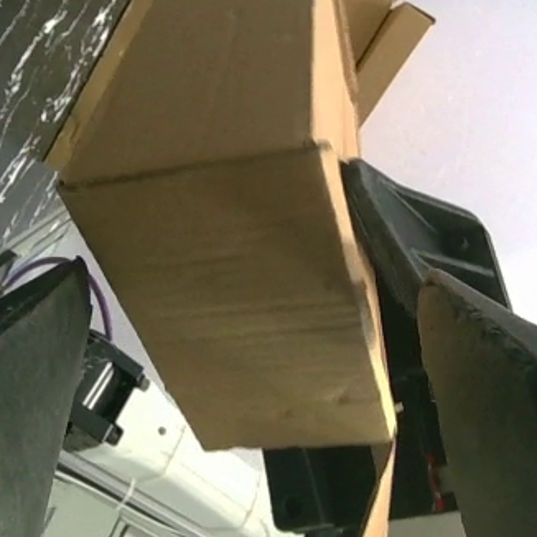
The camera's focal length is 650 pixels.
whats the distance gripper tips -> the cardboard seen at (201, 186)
Estimated at 0.036 m.
